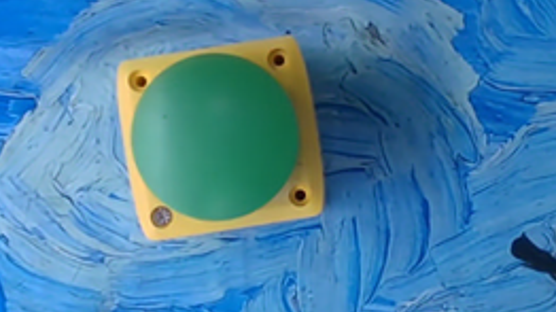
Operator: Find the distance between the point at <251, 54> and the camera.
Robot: 36.6 cm.
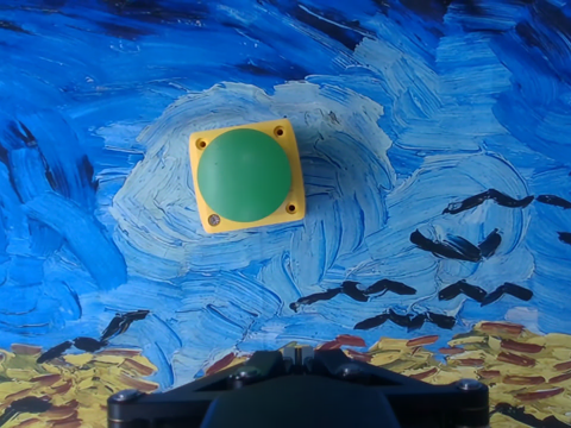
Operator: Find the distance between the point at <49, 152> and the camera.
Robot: 43.3 cm.
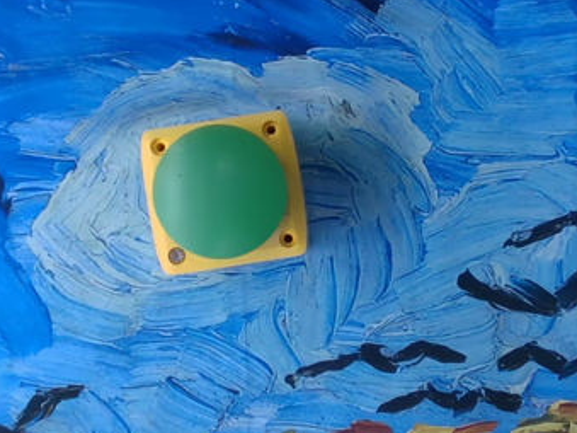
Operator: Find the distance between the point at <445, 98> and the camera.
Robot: 42.7 cm.
